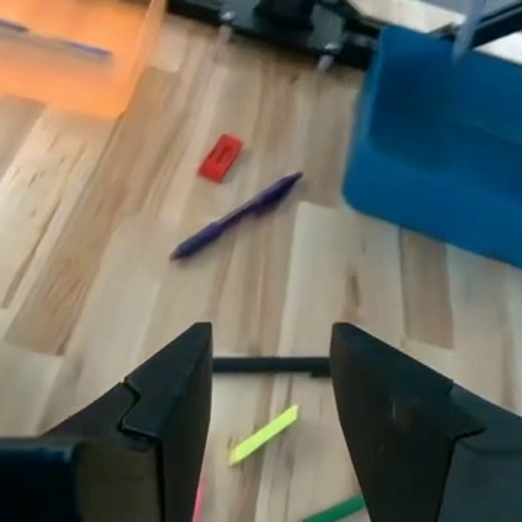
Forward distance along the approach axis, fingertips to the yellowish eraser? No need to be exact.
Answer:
13 cm forward.
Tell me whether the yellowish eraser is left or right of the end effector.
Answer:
Right, as far as I can tell.
